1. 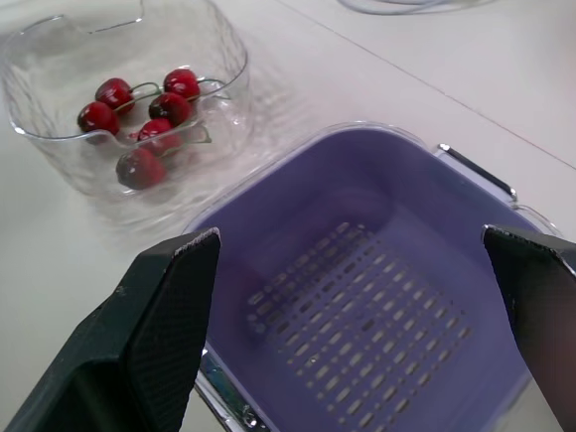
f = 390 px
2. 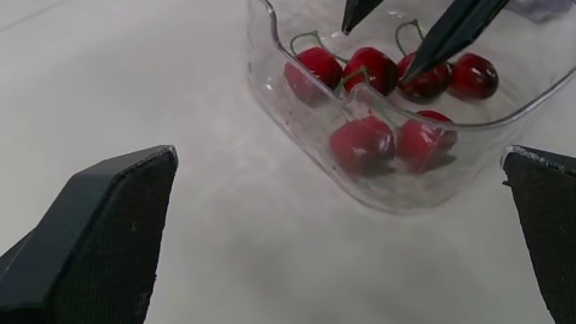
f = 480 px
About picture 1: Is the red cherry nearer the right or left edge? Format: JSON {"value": "left"}
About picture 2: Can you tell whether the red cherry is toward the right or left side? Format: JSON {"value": "right"}
